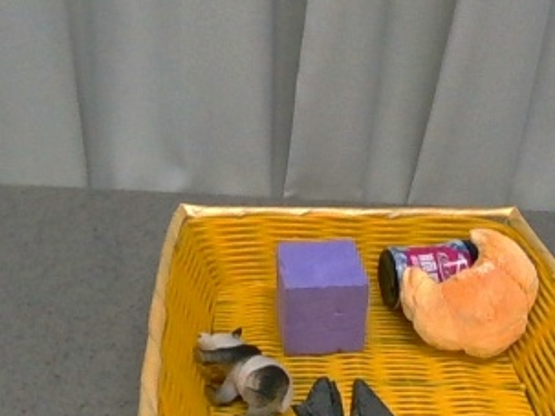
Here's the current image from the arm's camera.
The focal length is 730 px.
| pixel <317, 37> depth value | 0.640 m. |
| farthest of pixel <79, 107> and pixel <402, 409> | Pixel <79, 107>. |
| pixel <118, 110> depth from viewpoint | 0.713 m. |
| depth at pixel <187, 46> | 0.660 m. |
